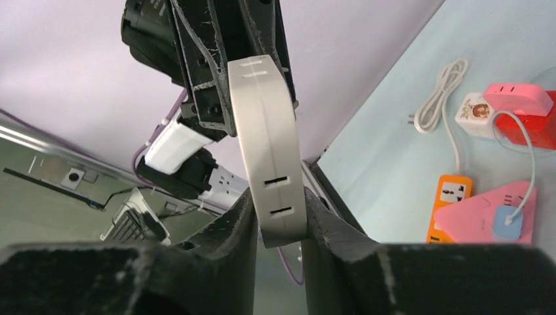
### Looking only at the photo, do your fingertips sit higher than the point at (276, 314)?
yes

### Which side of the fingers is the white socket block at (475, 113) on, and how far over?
right 309 mm

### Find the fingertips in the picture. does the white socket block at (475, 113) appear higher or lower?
higher

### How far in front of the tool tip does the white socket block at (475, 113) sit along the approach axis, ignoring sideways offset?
around 255 mm

